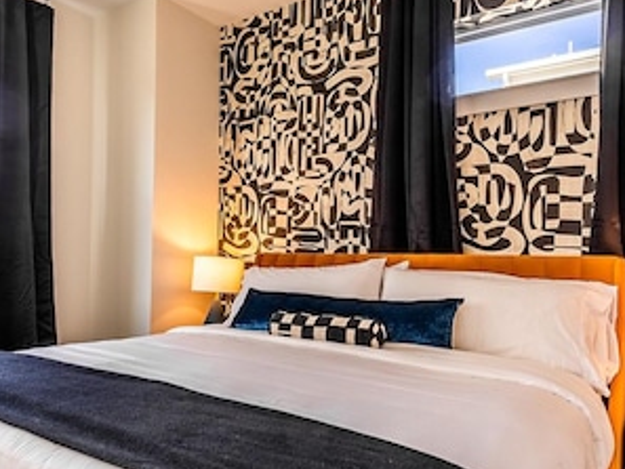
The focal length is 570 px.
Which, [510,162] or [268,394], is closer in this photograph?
[268,394]

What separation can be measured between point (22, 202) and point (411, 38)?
2505 mm

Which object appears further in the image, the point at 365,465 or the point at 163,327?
the point at 163,327

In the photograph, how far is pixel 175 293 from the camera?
3918 mm

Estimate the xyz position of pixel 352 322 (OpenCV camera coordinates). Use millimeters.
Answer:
(167, 385, 2438)

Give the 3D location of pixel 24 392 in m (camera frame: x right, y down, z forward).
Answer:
(-0.82, 0.45, 1.56)

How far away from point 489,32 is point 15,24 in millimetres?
2804

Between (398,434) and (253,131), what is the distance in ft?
10.3

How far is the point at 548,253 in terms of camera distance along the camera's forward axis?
2829 millimetres

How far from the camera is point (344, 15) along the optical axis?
367 centimetres

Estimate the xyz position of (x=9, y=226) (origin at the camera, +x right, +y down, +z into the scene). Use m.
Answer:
(-1.85, -0.05, 3.37)

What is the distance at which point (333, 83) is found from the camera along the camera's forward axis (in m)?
3.69

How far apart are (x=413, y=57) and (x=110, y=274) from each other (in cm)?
252

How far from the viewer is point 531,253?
2.88 metres

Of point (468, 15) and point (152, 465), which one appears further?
point (468, 15)

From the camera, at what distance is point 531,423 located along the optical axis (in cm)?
144

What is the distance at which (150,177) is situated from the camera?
3779 mm

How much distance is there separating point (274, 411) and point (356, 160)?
234 centimetres

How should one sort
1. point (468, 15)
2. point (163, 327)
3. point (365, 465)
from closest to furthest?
1. point (365, 465)
2. point (468, 15)
3. point (163, 327)

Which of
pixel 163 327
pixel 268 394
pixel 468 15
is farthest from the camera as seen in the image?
pixel 163 327

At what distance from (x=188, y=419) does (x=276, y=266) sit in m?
2.29

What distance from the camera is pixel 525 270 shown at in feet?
8.91

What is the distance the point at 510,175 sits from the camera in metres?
2.96
